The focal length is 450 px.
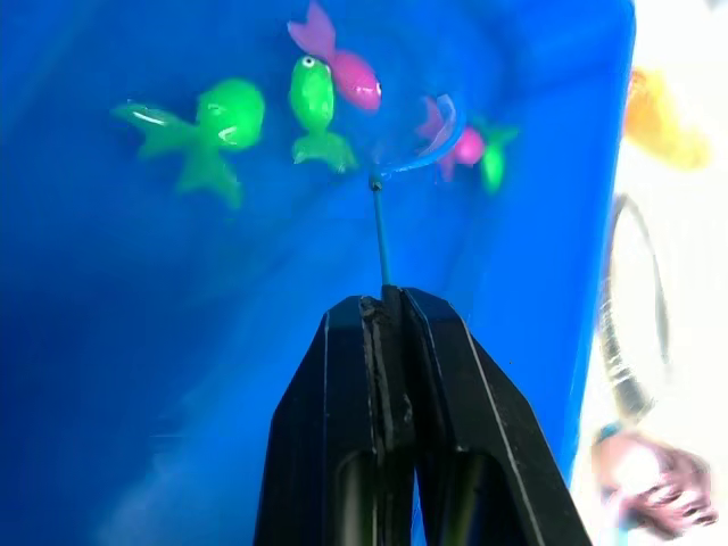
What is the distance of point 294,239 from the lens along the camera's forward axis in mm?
153

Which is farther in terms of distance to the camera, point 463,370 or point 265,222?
point 265,222

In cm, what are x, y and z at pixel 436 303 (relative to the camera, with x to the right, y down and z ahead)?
(1.3, 0.6, 8.2)

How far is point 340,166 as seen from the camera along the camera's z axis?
0.167 meters

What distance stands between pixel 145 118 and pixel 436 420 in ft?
0.367

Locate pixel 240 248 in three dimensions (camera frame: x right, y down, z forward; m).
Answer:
(-0.039, -0.007, 0.140)

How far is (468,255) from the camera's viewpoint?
20.8 cm

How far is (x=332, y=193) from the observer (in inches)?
6.49

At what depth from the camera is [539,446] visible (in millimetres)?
60

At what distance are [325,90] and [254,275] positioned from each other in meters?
0.072

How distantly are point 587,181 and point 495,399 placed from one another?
0.162 m

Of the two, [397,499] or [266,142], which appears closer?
[397,499]

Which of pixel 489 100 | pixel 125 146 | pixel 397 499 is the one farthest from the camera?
pixel 489 100

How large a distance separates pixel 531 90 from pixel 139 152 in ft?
0.663

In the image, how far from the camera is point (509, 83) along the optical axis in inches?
9.37

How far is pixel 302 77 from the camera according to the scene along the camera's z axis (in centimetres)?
15.5

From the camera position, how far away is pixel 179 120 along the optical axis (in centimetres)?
12.8

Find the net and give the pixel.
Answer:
(427, 137)
